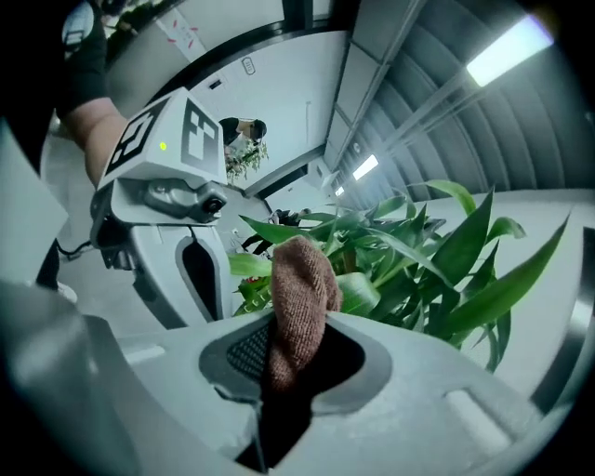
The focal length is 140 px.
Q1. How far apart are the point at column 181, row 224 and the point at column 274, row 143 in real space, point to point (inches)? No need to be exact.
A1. About 140 in.

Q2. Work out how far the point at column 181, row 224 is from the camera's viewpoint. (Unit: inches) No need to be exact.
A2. About 4 in.

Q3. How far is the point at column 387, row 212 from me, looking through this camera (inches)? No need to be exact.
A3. About 14 in.

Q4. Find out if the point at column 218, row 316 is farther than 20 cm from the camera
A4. Nope.

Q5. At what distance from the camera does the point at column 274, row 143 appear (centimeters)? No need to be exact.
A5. About 288 cm.

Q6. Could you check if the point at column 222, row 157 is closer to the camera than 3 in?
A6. Nope.

